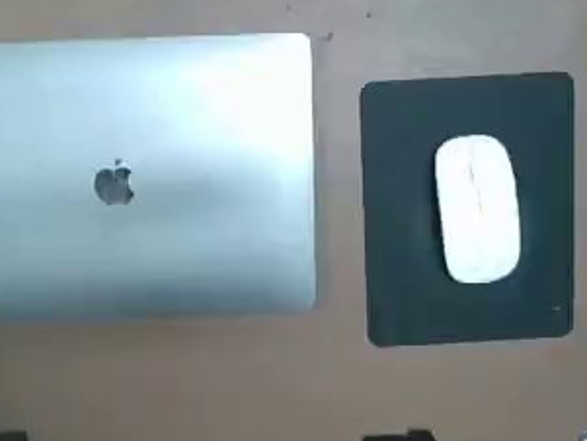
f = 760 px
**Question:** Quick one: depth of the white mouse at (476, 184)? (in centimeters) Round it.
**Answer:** about 56 cm

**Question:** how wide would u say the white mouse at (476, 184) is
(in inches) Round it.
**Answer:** about 2 in

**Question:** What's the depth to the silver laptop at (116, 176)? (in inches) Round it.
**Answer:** about 23 in

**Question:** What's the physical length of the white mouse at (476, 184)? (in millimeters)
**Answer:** about 113 mm

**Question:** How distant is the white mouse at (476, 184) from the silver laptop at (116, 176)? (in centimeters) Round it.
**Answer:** about 27 cm

